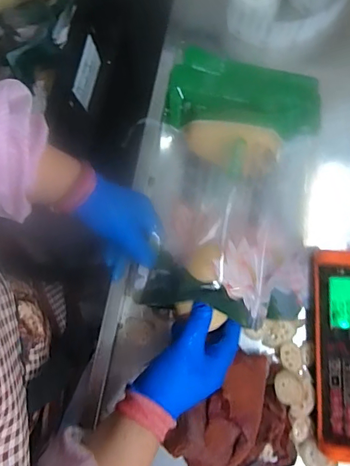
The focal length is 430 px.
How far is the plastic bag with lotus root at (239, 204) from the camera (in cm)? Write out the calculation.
Edges: (241, 62), (220, 312)
Actual span ≈ 31.2 cm
Span in the image = sqrt((241 - 220)^2 + (312 - 62)^2) = 251 px
Depth = focal length * actual span / span in the image = 430 * 31.2 / 251 = 53.5 cm
